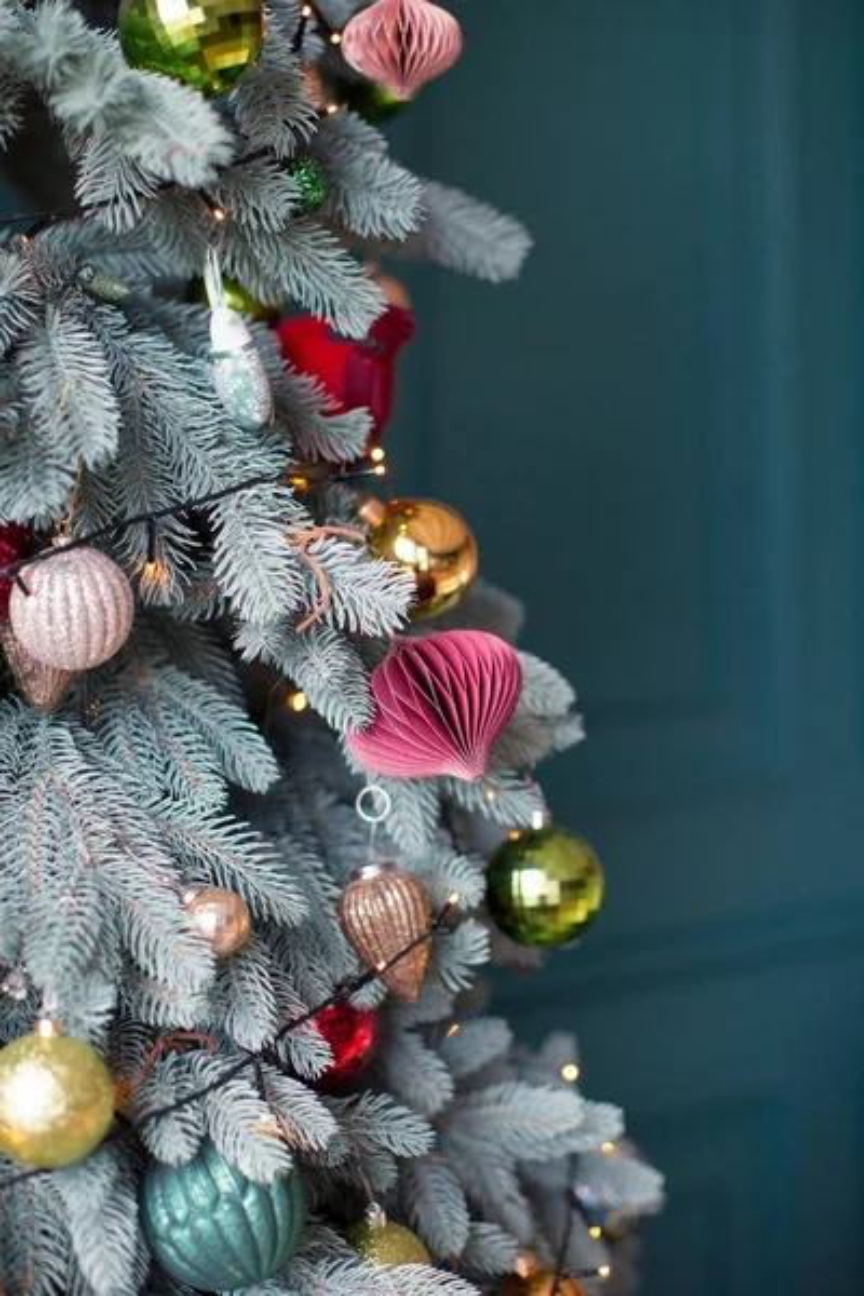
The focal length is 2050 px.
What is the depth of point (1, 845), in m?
0.999
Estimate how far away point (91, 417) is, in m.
0.973
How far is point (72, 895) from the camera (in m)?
0.975
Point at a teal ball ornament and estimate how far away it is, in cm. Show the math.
Location: (219, 1221)
Opposite edges: (141, 1210), (299, 1236)
Span in the image = √((299 - 141)² + (1236 - 1210)²) = 160 px
Physical span ≈ 7.8 cm
Depth = focal length × physical span / span in the image = 2050 × 7.8 / 160 = 99.9 cm
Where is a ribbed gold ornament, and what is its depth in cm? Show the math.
Location: (387, 925)
Opposite edges: (370, 865), (411, 1003)
Span in the image = √((411 - 370)² + (1003 - 865)²) = 144 px
Physical span ≈ 7.7 cm
Depth = focal length × physical span / span in the image = 2050 × 7.7 / 144 = 109.6 cm
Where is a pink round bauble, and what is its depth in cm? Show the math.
Location: (439, 705)
Opposite edges: (366, 767), (508, 646)
Span in the image = √((508 - 366)² + (767 - 646)²) = 187 px
Physical span ≈ 9.9 cm
Depth = focal length × physical span / span in the image = 2050 × 9.9 / 187 = 108.5 cm
